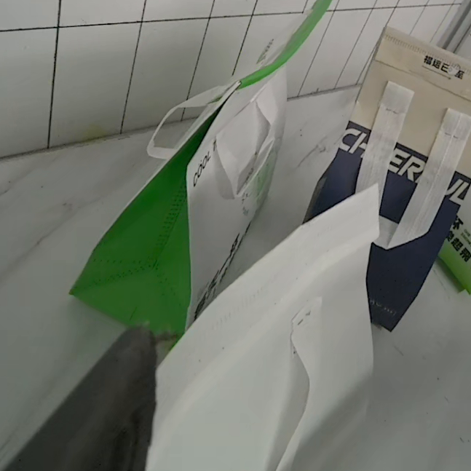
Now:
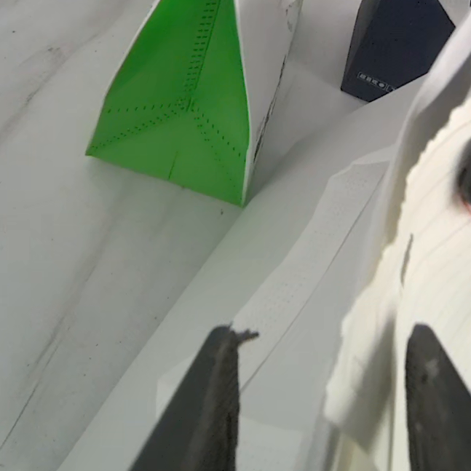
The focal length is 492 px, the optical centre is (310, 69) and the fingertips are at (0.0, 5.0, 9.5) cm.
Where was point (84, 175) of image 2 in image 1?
[65, 310]
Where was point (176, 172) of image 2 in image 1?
[135, 317]
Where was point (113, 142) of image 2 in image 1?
[92, 286]
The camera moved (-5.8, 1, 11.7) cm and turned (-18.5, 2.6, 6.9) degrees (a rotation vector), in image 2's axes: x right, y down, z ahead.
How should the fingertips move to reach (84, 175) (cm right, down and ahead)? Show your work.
Same point in image 1: (65, 310)
Lens distortion: small, but non-square pixels can throw off triangulation
Depth ≈ 31.1 cm
Right of the camera ≈ -14.4 cm
Down from the camera ≈ 6.3 cm
From the fingertips = (right, down, depth) - fingertips = (-14.4, 6.3, 31.1) - (0.0, 5.0, 9.5) = (-14.4, 1.3, 21.6) cm
Between the fingers? no
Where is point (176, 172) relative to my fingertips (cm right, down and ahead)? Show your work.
Same point in image 1: (135, 317)
Lens distortion: small, but non-square pixels can throw off triangulation
Depth ≈ 32.2 cm
Right of the camera ≈ -8.8 cm
Down from the camera ≈ 6.3 cm
From the fingertips = (right, down, depth) - fingertips = (-8.8, 6.3, 32.2) - (0.0, 5.0, 9.5) = (-8.8, 1.3, 22.7) cm
Between the fingers? no
